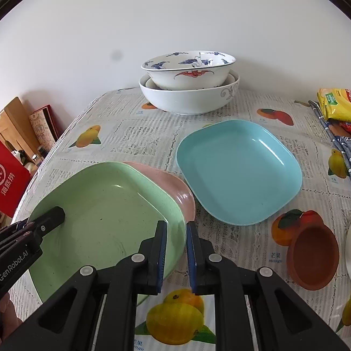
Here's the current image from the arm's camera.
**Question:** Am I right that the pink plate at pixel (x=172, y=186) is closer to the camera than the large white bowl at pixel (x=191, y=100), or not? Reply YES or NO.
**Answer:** YES.

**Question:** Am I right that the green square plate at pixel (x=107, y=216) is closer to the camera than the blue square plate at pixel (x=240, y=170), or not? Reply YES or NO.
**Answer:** YES.

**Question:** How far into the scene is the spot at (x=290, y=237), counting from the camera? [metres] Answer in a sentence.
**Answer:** From where the picture was taken, the spot at (x=290, y=237) is about 0.146 m away.

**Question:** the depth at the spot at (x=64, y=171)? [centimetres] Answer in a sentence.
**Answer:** The range from the camera to the spot at (x=64, y=171) is 25.5 cm.

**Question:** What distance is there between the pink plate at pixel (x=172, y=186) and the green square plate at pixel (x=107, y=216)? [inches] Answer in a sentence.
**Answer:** The straight-line distance between the pink plate at pixel (x=172, y=186) and the green square plate at pixel (x=107, y=216) is 2.8 in.

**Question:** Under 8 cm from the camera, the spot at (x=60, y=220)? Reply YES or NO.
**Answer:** NO.

